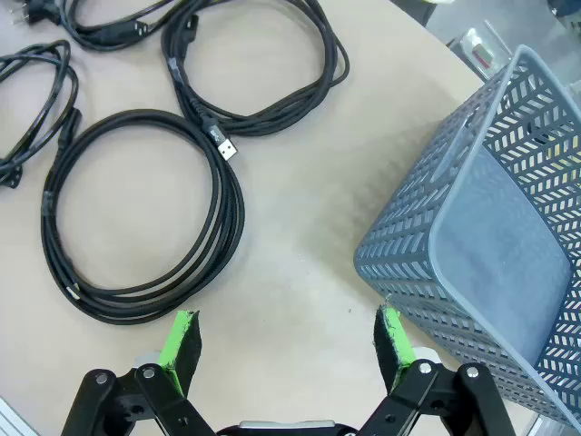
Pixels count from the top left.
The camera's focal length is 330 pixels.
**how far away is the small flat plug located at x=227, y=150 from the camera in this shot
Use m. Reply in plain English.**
Around 0.239 m.

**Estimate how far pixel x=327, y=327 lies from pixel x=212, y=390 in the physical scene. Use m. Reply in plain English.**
0.105 m or so.

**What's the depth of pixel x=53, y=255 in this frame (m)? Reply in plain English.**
Close to 0.208 m.

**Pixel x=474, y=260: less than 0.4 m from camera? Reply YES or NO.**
YES.

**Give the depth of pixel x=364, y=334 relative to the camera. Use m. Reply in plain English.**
Close to 0.259 m.

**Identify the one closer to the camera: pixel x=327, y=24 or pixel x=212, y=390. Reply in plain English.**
The closer one is pixel x=212, y=390.

